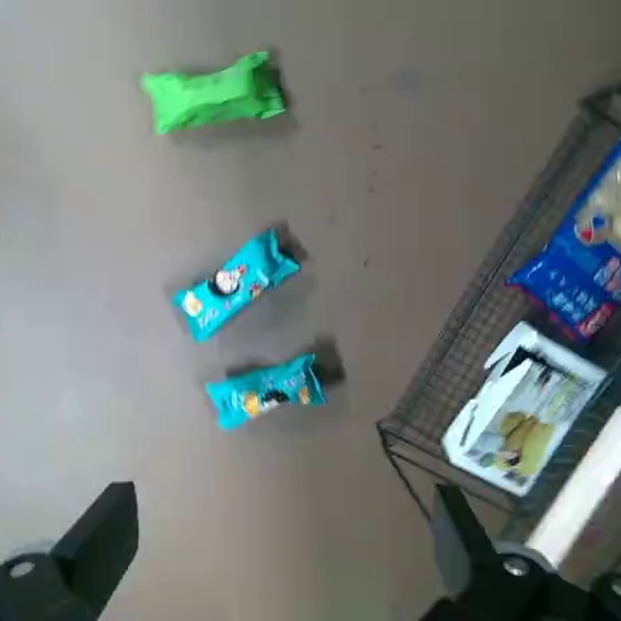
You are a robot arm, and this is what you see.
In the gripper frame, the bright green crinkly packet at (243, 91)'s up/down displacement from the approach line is 8.7 inches up.
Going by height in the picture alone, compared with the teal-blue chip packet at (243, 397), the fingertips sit lower.
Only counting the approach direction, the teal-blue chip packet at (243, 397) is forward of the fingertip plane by 13.8 inches.
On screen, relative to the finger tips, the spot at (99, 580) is lower.
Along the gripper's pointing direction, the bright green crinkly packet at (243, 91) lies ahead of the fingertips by 13.0 inches.
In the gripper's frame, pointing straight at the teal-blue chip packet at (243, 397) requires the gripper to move down.
